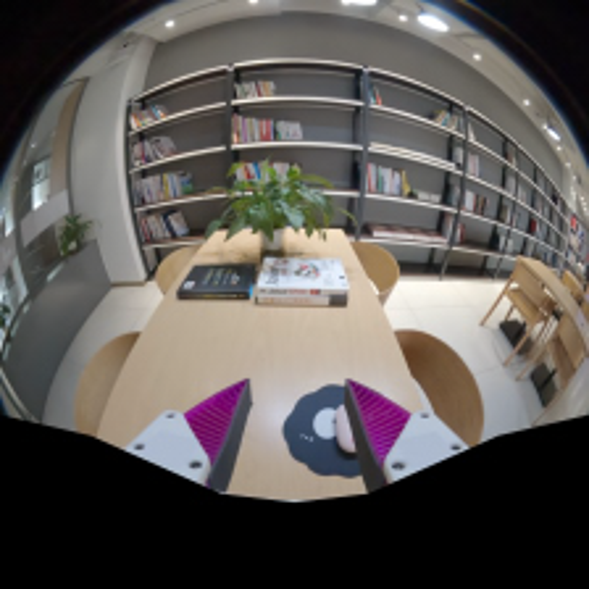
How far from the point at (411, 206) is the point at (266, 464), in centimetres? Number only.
256.4
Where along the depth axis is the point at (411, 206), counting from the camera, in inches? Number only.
84.0
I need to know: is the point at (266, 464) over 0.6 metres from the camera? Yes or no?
No
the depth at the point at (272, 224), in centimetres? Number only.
67.7
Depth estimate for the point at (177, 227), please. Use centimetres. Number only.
204.3
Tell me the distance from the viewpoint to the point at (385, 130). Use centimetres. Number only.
163.0
